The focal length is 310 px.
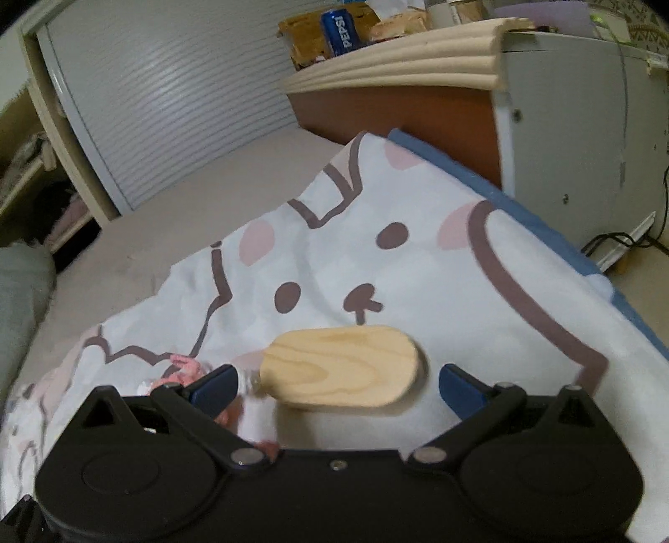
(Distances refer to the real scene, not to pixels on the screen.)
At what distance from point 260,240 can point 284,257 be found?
48 millimetres

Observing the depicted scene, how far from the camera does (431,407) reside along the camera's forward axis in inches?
5.49

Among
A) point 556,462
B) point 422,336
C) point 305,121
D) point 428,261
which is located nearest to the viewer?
point 556,462

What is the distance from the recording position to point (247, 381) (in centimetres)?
18.1

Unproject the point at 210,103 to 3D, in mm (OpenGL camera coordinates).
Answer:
(-366, 521, -696)

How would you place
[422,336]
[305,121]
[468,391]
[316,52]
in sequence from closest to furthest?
[468,391] → [422,336] → [316,52] → [305,121]

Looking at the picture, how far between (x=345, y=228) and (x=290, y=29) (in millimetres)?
577

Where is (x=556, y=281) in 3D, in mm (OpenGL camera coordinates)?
(112, 5, -135)

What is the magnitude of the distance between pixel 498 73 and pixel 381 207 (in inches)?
5.18

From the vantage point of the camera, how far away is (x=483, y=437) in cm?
6.1

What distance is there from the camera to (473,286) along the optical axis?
158mm

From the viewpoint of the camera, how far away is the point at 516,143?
0.151 meters

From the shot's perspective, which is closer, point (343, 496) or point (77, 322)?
point (343, 496)

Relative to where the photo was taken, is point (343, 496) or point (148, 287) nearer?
point (343, 496)

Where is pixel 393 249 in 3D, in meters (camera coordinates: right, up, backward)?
(0.034, 0.027, -0.201)

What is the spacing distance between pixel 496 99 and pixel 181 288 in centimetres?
31.2

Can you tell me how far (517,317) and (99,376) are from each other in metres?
0.380

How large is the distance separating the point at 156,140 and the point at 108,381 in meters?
0.749

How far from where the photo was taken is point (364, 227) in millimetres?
229

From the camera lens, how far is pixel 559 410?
6.4 centimetres

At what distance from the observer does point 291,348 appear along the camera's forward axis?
174 millimetres

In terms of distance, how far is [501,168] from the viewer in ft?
0.562

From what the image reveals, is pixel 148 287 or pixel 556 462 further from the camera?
pixel 148 287
